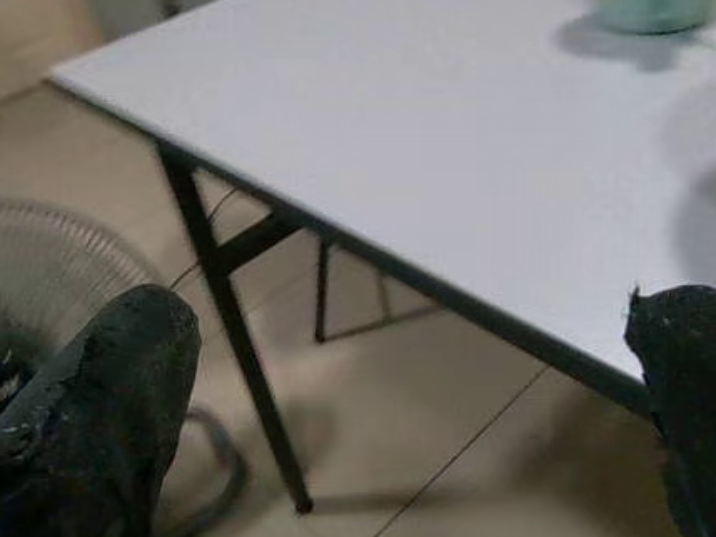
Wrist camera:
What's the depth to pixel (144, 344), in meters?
0.08m.
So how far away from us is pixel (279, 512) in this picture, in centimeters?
95cm.
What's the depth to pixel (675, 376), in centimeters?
9cm.
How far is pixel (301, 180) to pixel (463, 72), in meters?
0.14m.
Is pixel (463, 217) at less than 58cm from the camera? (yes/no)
Yes.
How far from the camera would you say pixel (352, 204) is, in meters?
0.32m.
